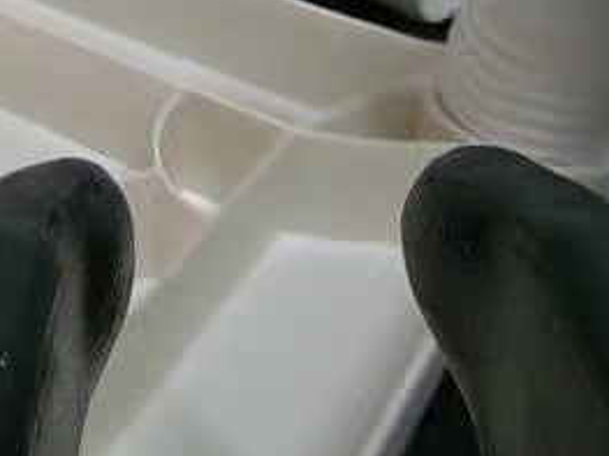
**Question:** Work out whether point [230, 450] or point [533, 186] is the more distant one. Answer in JSON.
**Answer:** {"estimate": "point [230, 450]"}

